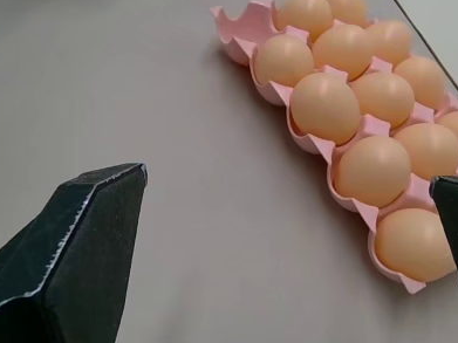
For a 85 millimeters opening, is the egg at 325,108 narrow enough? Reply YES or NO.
YES
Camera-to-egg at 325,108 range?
Somewhere near 268 millimeters.
